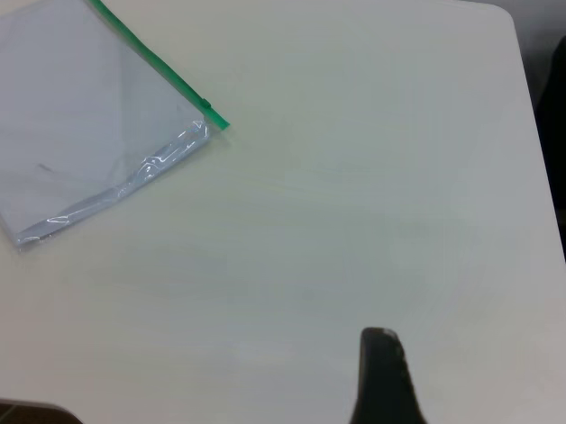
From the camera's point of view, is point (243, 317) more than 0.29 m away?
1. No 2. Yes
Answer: 2. Yes
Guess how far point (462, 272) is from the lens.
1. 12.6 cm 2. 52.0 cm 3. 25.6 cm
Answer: 2. 52.0 cm
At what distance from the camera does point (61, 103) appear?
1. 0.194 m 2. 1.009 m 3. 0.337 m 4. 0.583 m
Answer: 4. 0.583 m
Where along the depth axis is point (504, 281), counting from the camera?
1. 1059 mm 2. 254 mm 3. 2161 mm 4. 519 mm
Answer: 4. 519 mm
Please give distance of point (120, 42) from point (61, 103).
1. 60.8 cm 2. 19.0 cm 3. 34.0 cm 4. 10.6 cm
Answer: 4. 10.6 cm
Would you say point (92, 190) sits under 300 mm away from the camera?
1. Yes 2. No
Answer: 2. No
